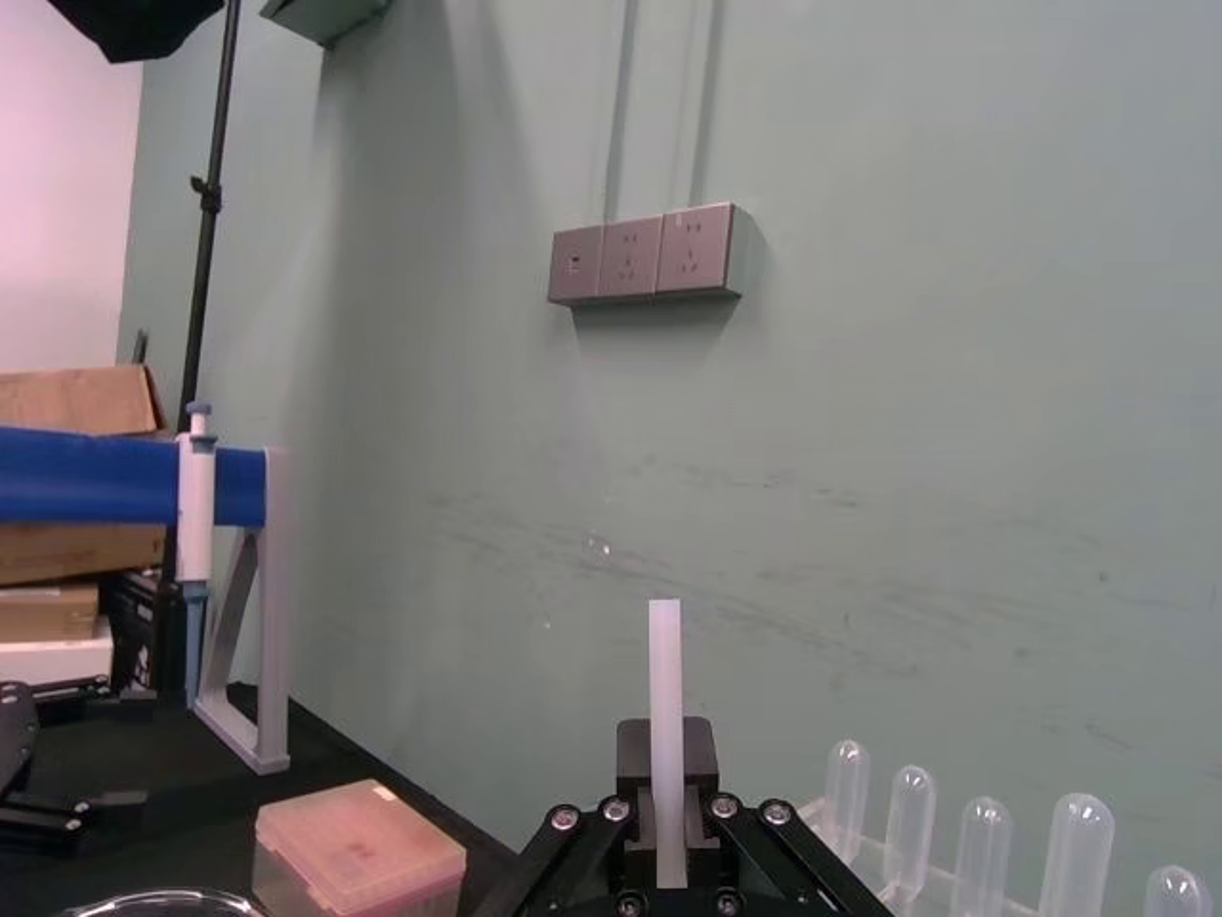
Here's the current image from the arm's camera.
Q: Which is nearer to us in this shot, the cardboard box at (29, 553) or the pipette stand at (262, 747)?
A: the pipette stand
